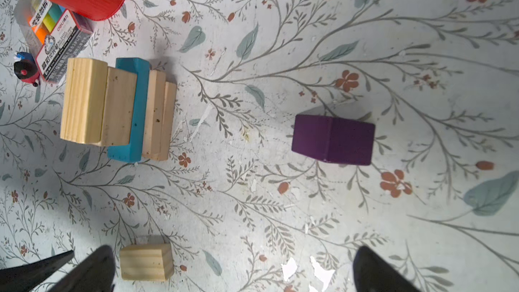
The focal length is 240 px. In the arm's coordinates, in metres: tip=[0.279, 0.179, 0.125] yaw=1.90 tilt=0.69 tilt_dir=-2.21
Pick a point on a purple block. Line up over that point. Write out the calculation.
Purple block: pixel (332, 138)
Going straight down, the gripper lands at: (291, 198)
Error right in the picture ≈ 0.034 m
Error up in the picture ≈ 0.045 m
Picture right, in the arm's axes = (cos(yaw), sin(yaw)) = (cos(1.90), sin(1.90)) = (-0.323, 0.946)
Picture up, in the arm's axes = (-sin(yaw), cos(yaw)) = (-0.946, -0.323)
Move = error right × picture right + error up × picture up = 0.034 × (-0.323, 0.946) + 0.045 × (-0.946, -0.323) = (-0.054, 0.018) m
Target = tip + move = (0.279, 0.179) + (-0.054, 0.018) = (0.225, 0.197) m
Distance to move = √((-0.054)² + 0.018²) = 0.057 m
Lined up before the move (within 0.02 m)? 0.057 ≥ 0.02, so no
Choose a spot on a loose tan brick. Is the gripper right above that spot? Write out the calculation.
Loose tan brick: pixel (147, 262)
Going straight down, the gripper lands at: (291, 198)
Error right in the picture ≈ -0.144 m
Error up in the picture ≈ -0.068 m
Picture right, in the arm's axes = (cos(yaw), sin(yaw)) = (cos(1.90), sin(1.90)) = (-0.323, 0.946)
Picture up, in the arm's axes = (-sin(yaw), cos(yaw)) = (-0.946, -0.323)
Move = error right × picture right + error up × picture up = -0.144 × (-0.323, 0.946) + (-0.068) × (-0.946, -0.323) = (0.111, -0.114) m
Target = tip + move = (0.279, 0.179) + (0.111, -0.114) = (0.390, 0.065) m
Distance to move = √(0.111² + (-0.114)²) = 0.159 m
Lined up (within 0.02 m)? 0.159 ≥ 0.02, so no
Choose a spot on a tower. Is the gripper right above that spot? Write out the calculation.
Tower: pixel (119, 107)
Going straight down, the gripper lands at: (291, 198)
Error right in the picture ≈ -0.129 m
Error up in the picture ≈ 0.071 m
Picture right, in the arm's axes = (cos(yaw), sin(yaw)) = (cos(1.90), sin(1.90)) = (-0.323, 0.946)
Picture up, in the arm's axes = (-sin(yaw), cos(yaw)) = (-0.946, -0.323)
Move = error right × picture right + error up × picture up = -0.129 × (-0.323, 0.946) + 0.071 × (-0.946, -0.323) = (-0.025, -0.145) m
Target = tip + move = (0.279, 0.179) + (-0.025, -0.145) = (0.254, 0.034) m
Distance to move = √((-0.025)² + (-0.145)²) = 0.147 m
Lined up (within 0.02 m)? 0.147 ≥ 0.02, so no
